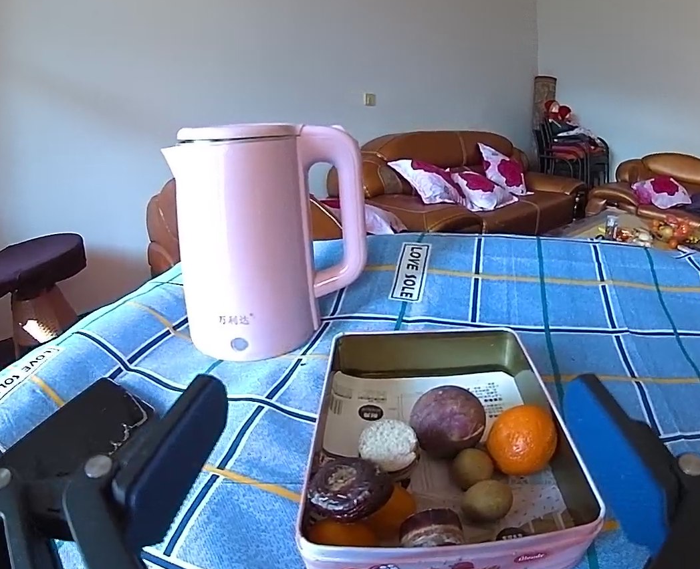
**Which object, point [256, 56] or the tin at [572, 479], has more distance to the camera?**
point [256, 56]

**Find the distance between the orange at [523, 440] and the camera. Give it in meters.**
0.22

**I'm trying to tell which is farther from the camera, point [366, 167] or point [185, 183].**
point [366, 167]

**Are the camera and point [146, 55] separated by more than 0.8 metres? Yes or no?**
yes

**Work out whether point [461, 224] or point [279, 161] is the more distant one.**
point [461, 224]

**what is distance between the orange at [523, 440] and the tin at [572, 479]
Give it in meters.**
0.04

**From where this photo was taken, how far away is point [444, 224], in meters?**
2.08

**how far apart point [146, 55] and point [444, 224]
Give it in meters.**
1.86

